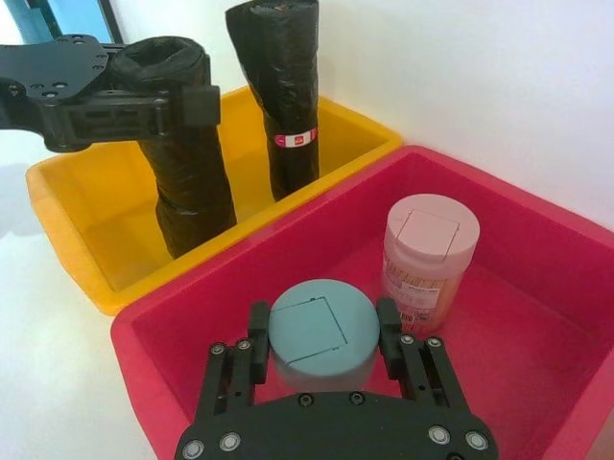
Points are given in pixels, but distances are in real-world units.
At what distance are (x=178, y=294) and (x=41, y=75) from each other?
0.389ft

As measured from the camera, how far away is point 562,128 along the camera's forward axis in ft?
0.704

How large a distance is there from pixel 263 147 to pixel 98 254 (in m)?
0.194

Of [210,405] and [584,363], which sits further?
[584,363]

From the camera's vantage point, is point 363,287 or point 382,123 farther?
point 382,123

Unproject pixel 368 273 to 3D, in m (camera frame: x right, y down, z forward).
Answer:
(0.044, 0.032, 0.279)

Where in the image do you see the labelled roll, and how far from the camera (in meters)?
(288, 105), 0.264 meters

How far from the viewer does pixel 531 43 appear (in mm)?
206

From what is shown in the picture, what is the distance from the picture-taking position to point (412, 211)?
21.1 centimetres

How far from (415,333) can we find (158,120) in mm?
192

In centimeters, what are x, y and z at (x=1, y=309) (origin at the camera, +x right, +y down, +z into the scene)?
(-22.8, 5.8, 27.7)

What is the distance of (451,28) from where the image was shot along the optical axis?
9.24 inches

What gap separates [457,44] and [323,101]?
0.451 feet

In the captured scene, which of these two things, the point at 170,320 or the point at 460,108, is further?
the point at 460,108

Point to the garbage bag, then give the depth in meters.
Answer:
(192, 183), 0.239 meters

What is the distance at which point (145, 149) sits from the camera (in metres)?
0.224

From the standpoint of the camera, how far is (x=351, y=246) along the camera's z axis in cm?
28.7

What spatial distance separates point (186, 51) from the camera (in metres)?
0.198

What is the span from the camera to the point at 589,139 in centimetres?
20.7
